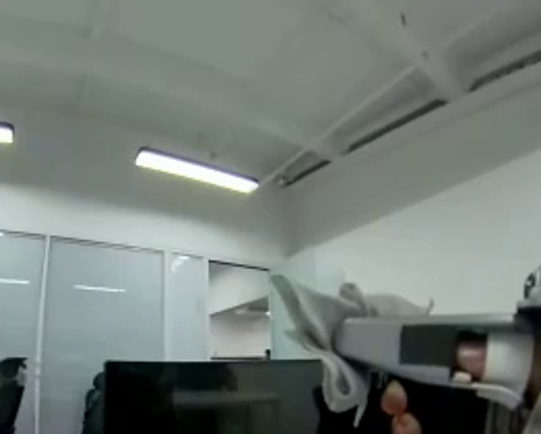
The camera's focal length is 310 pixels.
Say which is more distant from the camera: pixel column 69, row 420 or pixel column 85, row 176. pixel column 85, row 176
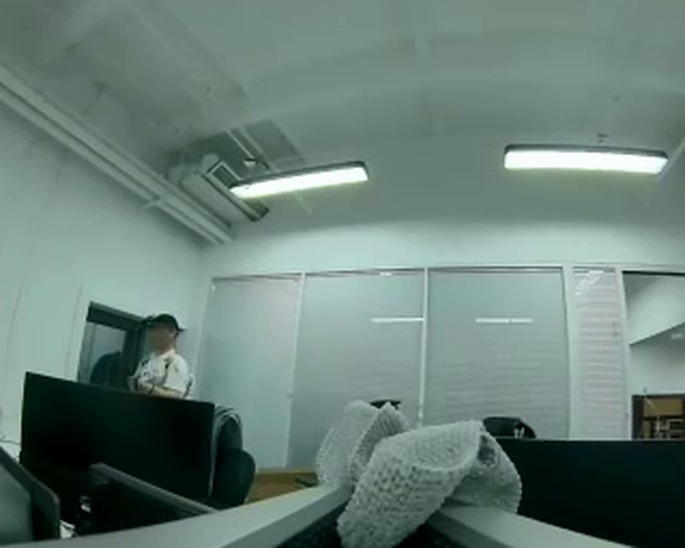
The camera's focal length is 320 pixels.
Say which is more distant from the camera: pixel column 93, row 323 or pixel column 640, row 258. pixel column 93, row 323
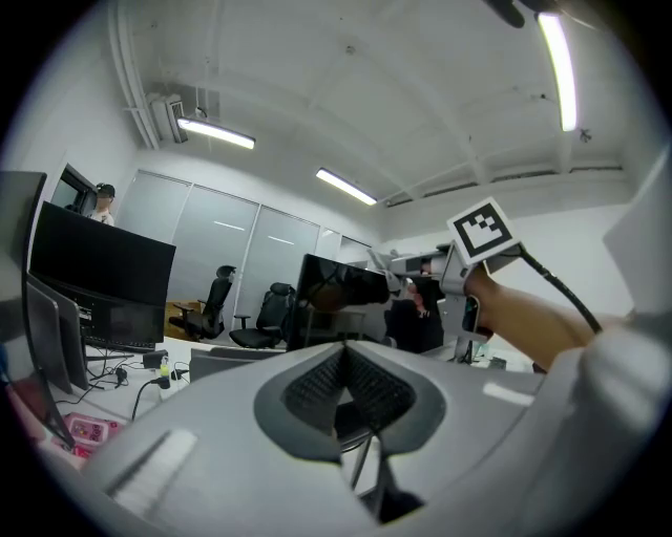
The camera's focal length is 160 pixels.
Say which is more distant from the camera: pixel column 466, row 185 or pixel column 192, row 235. pixel column 466, row 185
